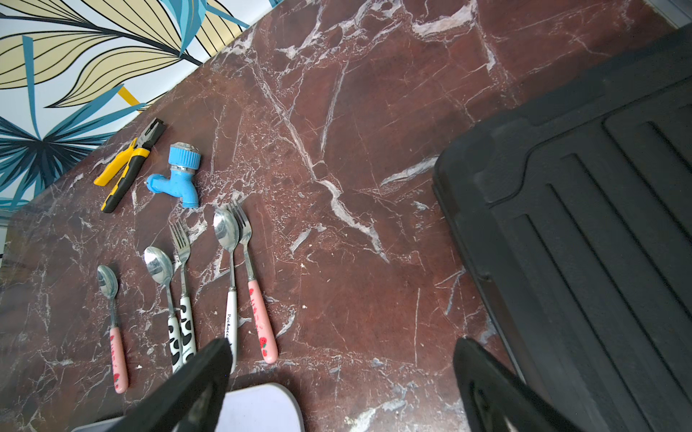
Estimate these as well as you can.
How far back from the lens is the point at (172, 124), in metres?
~0.41 m.
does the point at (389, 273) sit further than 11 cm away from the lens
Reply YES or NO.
YES.
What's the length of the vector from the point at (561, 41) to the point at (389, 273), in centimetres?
~25 cm.
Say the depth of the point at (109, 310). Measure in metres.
~0.37 m.
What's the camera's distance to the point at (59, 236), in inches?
~19 in.
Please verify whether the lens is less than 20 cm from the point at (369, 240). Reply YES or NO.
NO.
